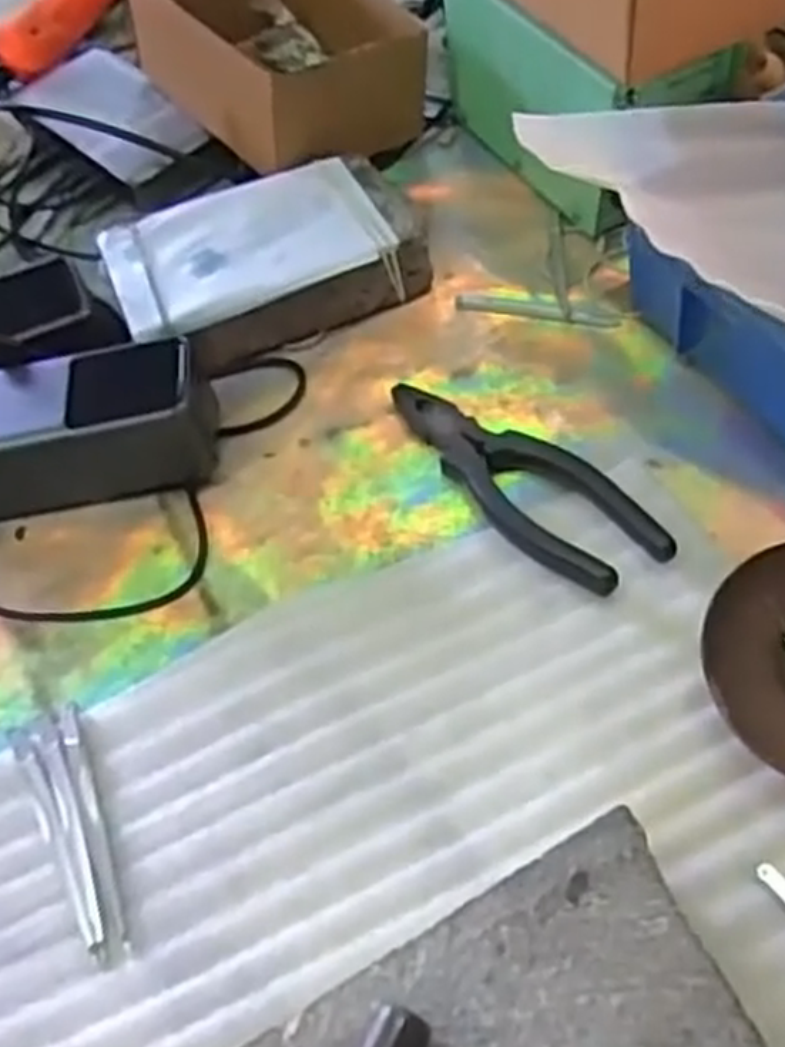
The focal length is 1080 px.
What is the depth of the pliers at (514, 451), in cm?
51.5
